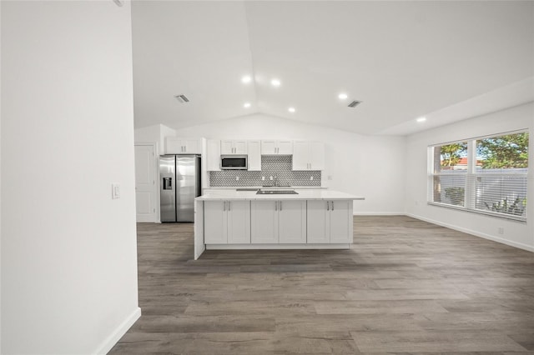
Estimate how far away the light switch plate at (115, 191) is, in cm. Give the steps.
Edges: (115, 183), (115, 199)
Actual span ≈ 11.1 cm
Span in the image = 199 − 183 = 16 px
Focal length ≈ 250 px
Depth = focal length × actual span / span in the image = 250 × 11.1 / 16 = 173.4 cm
